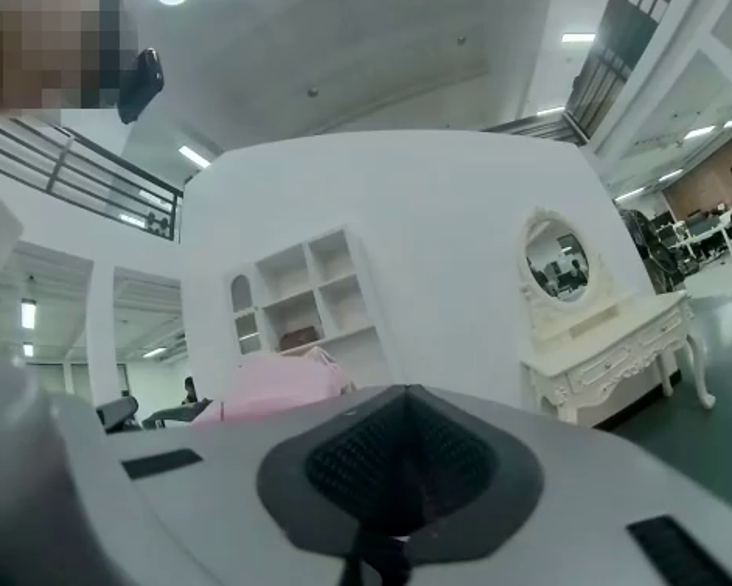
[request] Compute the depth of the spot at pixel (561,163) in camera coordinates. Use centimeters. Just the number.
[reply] 130.5
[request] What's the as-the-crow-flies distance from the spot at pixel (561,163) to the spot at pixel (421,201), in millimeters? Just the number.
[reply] 1241
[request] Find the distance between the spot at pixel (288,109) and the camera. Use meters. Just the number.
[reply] 4.123
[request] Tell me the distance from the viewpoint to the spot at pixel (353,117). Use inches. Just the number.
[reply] 180.9
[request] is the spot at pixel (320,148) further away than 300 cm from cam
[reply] No
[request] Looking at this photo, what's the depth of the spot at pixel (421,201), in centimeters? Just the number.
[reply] 162.9
